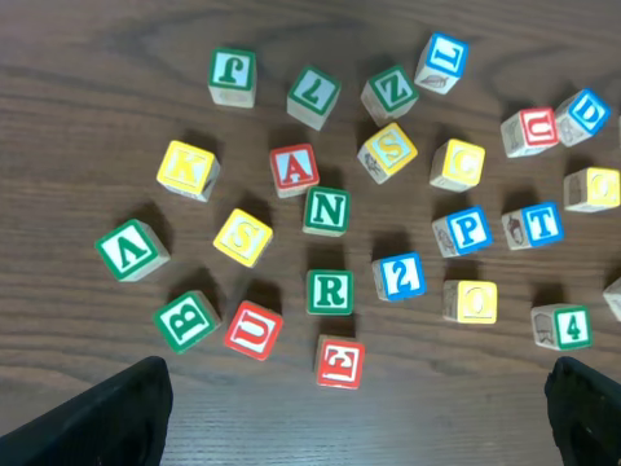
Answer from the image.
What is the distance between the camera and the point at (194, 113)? Approximately 32.7 cm
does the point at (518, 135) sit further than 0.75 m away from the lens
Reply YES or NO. NO
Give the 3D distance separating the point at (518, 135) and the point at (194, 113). Approximately 25.2 cm
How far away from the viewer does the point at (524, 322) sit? Approximately 32.5 cm
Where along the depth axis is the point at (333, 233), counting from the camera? Approximately 30.2 cm
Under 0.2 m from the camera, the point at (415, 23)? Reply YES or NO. NO
